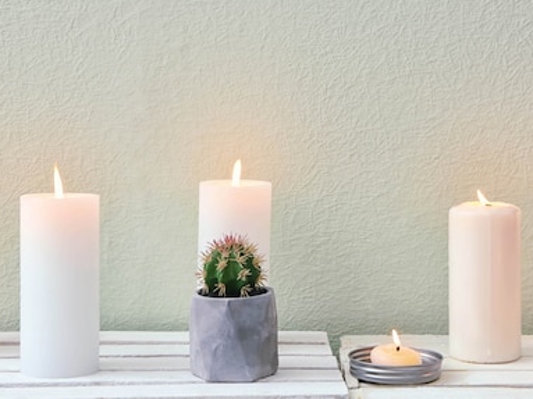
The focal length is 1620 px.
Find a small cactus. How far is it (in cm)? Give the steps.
Position in the image: (231, 269)
Edges: (196, 273), (262, 263)
Span in the image = √((262 - 196)² + (273 - 263)²) = 67 px
Real span ≈ 5.4 cm
Distance = focal length · real span / span in the image = 1620 · 5.4 / 67 = 130.6 cm
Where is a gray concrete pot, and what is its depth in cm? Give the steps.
Position in the image: (234, 337)
Edges: (191, 356), (277, 319)
Span in the image = √((277 - 191)² + (356 - 319)²) = 94 px
Real span ≈ 7.6 cm
Distance = focal length · real span / span in the image = 1620 · 7.6 / 94 = 131.0 cm
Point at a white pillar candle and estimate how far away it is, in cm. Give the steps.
Position in the image: (60, 282)
Edges: (57, 174), (57, 377)
Span in the image = 377 - 174 = 203 px
Real span ≈ 17.0 cm
Distance = focal length · real span / span in the image = 1620 · 17.0 / 203 = 135.7 cm
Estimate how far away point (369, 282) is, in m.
1.52
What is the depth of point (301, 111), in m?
1.52
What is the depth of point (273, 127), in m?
1.52
